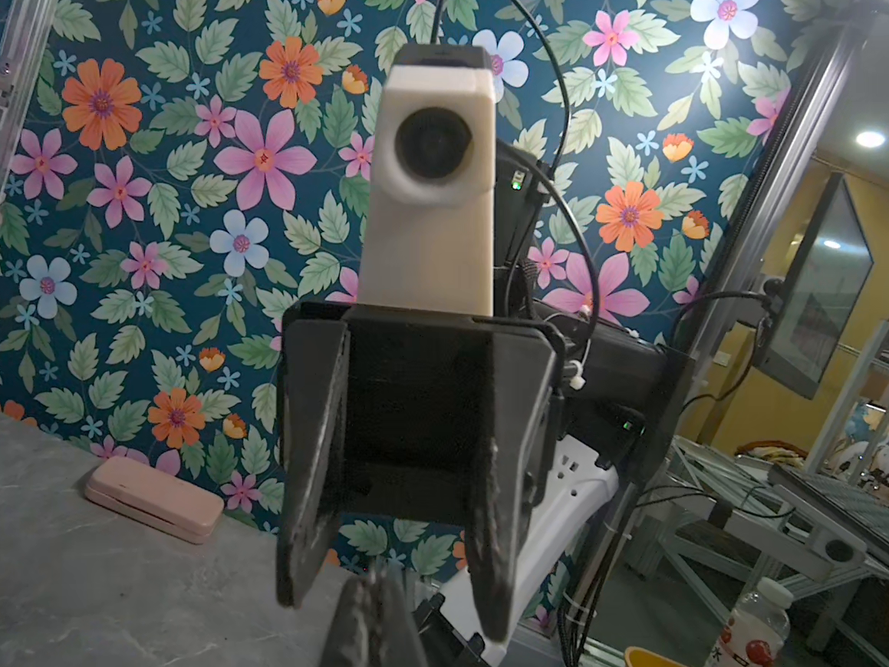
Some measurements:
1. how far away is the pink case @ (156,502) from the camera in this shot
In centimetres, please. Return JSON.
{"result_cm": 64.7}
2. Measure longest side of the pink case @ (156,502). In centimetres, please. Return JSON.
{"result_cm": 17.1}
